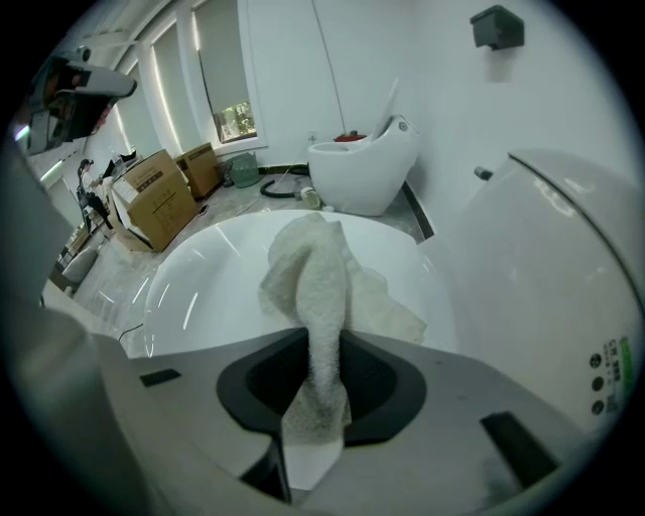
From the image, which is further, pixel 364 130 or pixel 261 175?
pixel 261 175

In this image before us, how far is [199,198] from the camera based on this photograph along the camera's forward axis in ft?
4.60

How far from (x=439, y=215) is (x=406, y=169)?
0.32 m

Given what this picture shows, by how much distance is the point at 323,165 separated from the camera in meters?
0.85

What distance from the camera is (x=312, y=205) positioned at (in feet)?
3.62

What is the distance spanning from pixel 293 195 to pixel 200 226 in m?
0.88

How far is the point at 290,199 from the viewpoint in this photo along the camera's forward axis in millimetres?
1271

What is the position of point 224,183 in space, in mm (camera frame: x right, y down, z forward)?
(-1250, -854, 1625)

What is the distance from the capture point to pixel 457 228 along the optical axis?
20.1 cm

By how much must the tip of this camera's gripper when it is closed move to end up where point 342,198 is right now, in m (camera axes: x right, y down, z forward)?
(0.132, -0.407, 0.861)

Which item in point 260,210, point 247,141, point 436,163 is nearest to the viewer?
point 436,163

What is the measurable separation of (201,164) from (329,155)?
1.51 metres

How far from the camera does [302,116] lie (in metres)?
1.24

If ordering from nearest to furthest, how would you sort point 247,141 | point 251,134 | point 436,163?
point 436,163 → point 247,141 → point 251,134

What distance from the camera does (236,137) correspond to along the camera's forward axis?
5.466 feet

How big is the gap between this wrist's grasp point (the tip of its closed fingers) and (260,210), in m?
1.26

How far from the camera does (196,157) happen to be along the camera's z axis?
1.17 meters

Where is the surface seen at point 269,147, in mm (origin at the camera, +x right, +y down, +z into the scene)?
(-631, -1223, 1527)

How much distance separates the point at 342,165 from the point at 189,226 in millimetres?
1396

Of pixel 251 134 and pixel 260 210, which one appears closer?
pixel 260 210

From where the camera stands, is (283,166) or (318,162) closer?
(318,162)

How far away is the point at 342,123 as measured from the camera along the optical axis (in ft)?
4.07

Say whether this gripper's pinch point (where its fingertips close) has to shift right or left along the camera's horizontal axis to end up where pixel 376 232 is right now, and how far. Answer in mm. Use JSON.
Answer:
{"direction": "right", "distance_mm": 82}

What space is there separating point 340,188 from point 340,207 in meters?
0.15

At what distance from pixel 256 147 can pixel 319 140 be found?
0.77 metres

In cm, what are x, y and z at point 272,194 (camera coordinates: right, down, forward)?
(-46.1, -52.5, 129.8)
